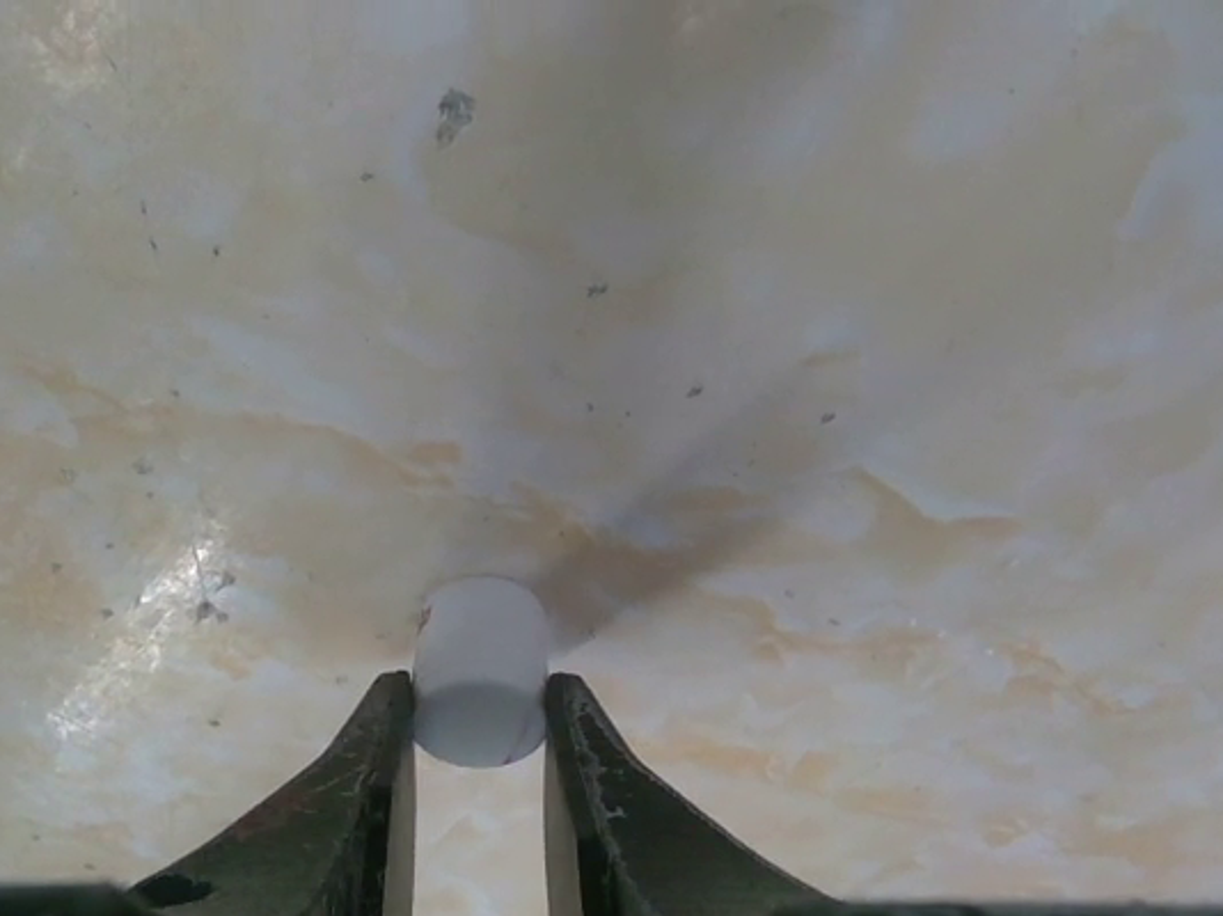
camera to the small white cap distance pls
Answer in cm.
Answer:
13.8 cm.
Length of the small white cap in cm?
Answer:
2.8 cm.
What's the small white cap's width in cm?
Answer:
1.8 cm.
